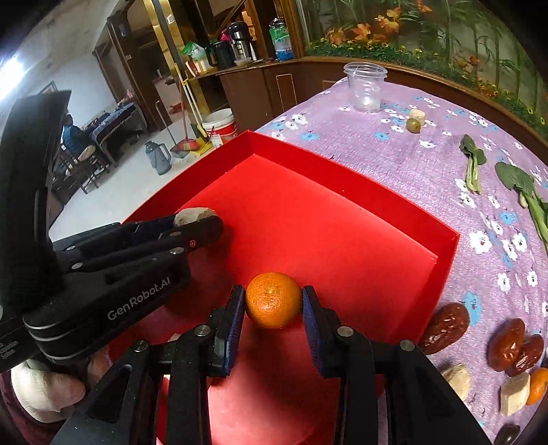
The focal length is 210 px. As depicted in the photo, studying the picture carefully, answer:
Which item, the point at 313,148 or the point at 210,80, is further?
the point at 210,80

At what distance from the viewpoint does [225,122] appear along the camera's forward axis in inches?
61.06

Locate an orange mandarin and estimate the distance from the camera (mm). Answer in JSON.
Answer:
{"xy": [273, 300], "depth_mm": 105}

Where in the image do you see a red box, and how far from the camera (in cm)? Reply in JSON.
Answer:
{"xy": [343, 178], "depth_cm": 16.8}

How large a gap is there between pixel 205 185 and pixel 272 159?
0.08m

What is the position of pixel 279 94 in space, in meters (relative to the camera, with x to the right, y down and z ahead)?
(0.059, -0.943, 1.165)

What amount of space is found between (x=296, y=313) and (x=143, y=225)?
0.410ft

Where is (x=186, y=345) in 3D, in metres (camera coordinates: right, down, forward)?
(-0.031, 0.040, 0.066)

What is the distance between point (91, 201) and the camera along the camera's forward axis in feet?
6.88

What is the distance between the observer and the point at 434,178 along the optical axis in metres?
0.18

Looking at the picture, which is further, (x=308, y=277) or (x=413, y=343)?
(x=308, y=277)

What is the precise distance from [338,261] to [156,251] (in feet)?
0.40

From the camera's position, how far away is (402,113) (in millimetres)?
281

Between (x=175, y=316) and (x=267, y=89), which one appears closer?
(x=175, y=316)

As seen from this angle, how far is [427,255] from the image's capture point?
0.14 meters

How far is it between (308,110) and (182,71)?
1.83 metres

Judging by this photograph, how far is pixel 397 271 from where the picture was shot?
135 millimetres

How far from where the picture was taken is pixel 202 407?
0.04m

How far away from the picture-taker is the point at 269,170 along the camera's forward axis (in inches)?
8.68
